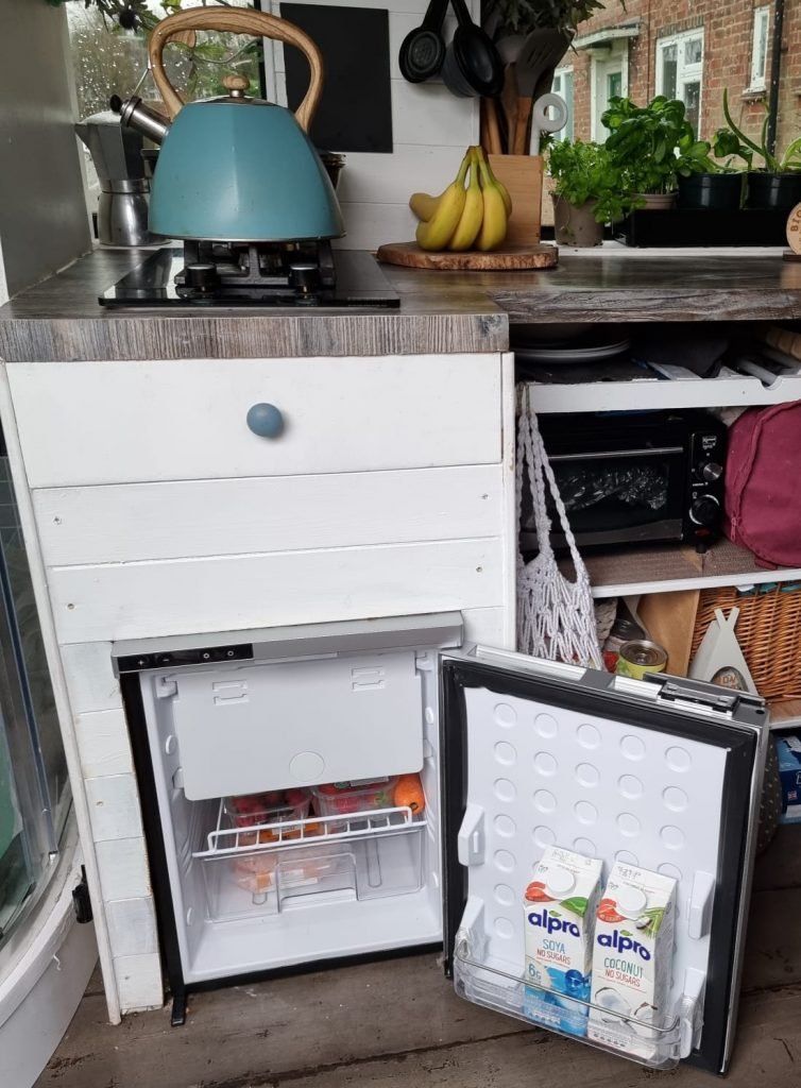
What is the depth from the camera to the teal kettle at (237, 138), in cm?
104.6
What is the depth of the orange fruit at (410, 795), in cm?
139.8
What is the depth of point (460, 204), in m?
1.549
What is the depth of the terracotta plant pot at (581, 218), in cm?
182.3
